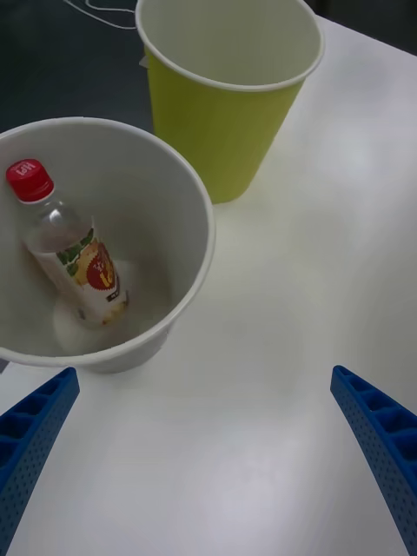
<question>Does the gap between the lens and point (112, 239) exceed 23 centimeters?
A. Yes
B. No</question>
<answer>A</answer>
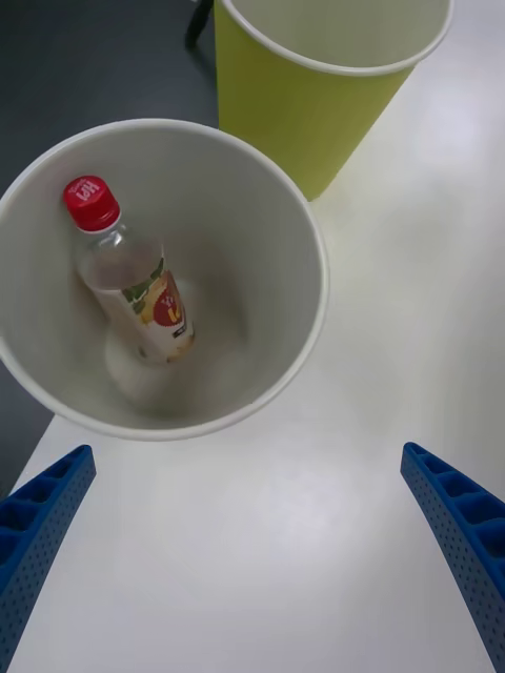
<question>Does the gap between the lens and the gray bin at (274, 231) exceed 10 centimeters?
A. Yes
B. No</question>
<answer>A</answer>
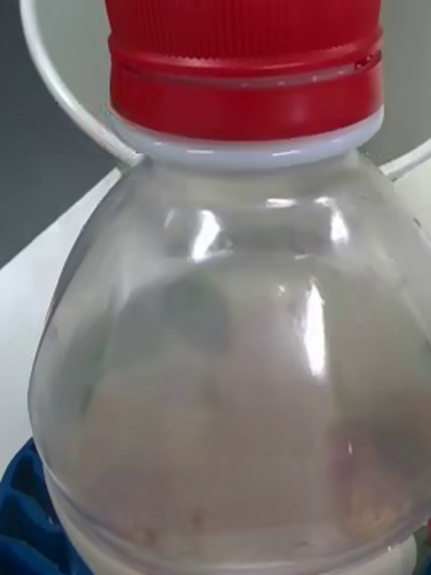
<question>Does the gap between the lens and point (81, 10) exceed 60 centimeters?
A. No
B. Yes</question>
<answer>A</answer>
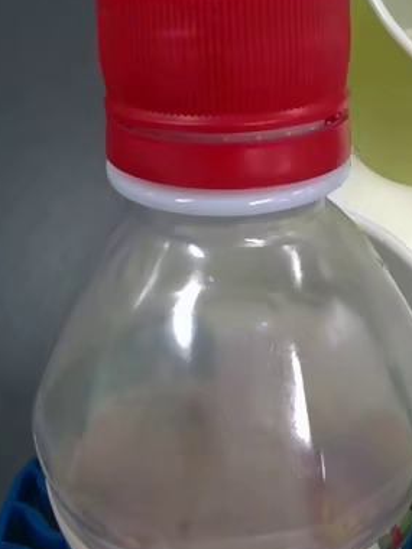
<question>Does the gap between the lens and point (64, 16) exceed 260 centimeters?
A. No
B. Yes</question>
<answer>A</answer>
